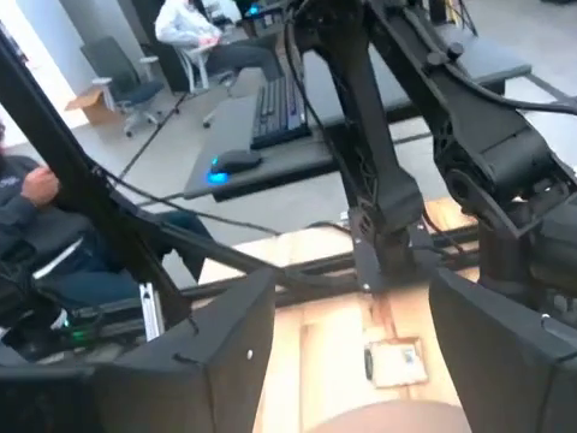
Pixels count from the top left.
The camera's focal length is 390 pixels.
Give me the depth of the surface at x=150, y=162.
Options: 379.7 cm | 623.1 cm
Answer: 379.7 cm
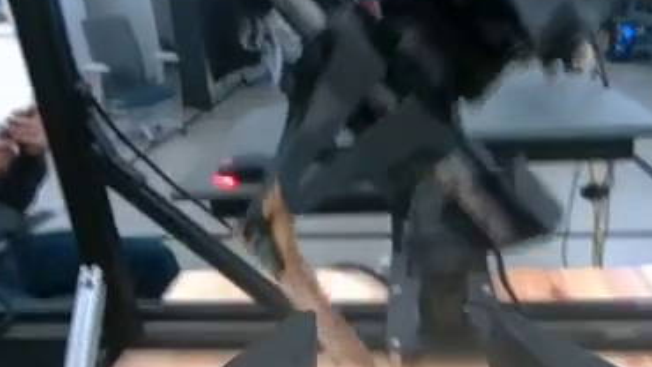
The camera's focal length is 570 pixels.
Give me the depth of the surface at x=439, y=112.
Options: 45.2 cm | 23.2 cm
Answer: 23.2 cm
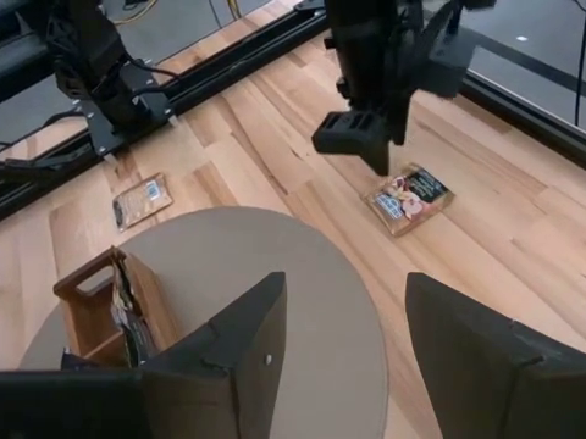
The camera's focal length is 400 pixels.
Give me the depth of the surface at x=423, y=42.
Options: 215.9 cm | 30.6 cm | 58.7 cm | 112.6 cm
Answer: 30.6 cm
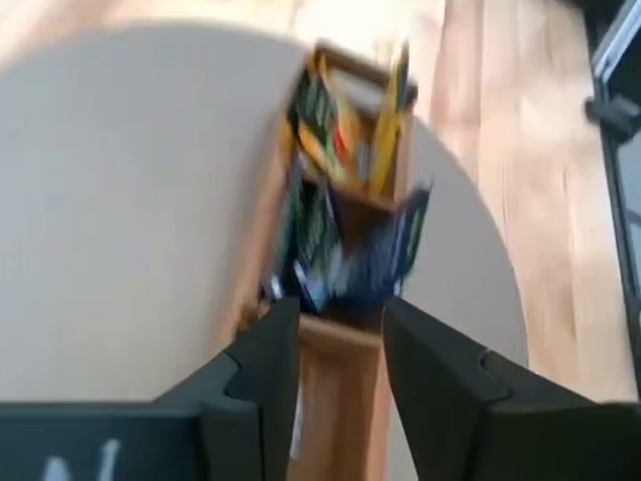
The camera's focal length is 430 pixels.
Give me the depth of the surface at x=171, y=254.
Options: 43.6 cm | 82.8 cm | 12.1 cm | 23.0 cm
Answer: 23.0 cm
